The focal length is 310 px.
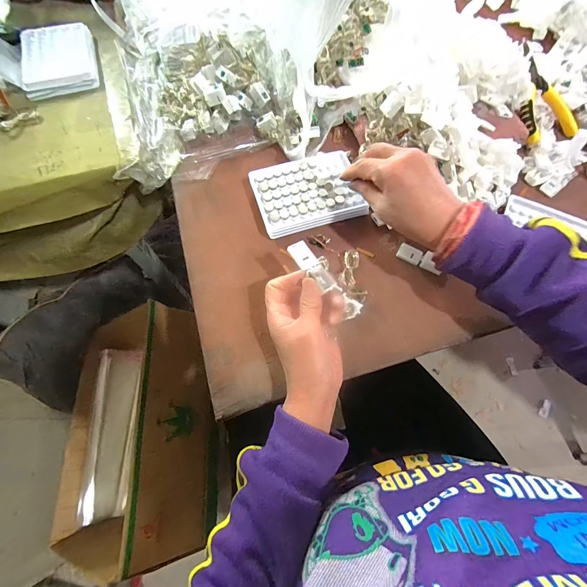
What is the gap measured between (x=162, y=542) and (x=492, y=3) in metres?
1.121

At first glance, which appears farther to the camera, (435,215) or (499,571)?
(435,215)

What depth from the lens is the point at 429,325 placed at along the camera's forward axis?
34.3 centimetres

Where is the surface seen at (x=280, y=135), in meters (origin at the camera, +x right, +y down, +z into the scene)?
(-0.017, -0.214, 0.420)

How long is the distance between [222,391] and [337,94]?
1.160 ft

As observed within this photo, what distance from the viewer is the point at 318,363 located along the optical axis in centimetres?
26.8

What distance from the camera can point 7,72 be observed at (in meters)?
0.404

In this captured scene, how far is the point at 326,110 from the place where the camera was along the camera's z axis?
456mm

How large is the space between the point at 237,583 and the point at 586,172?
0.625 metres

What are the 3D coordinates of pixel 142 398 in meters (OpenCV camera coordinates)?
(-0.259, 0.181, 0.535)

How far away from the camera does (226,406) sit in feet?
1.009

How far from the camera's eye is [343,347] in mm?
329

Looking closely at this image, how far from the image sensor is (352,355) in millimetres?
327

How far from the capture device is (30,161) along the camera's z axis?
0.381 metres

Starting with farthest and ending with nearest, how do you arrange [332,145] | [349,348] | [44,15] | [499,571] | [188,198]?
[44,15] → [332,145] → [188,198] → [349,348] → [499,571]

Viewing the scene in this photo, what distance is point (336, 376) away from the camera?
290mm

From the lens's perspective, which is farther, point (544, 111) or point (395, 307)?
point (544, 111)

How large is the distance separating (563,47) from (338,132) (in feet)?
1.442

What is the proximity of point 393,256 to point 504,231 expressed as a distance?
12.6 centimetres

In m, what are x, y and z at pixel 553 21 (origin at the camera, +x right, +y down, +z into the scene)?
(0.448, -0.468, 0.538)

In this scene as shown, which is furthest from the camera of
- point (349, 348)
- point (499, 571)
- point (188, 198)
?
point (188, 198)

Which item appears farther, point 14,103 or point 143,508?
point 143,508

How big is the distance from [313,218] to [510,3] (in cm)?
64.2
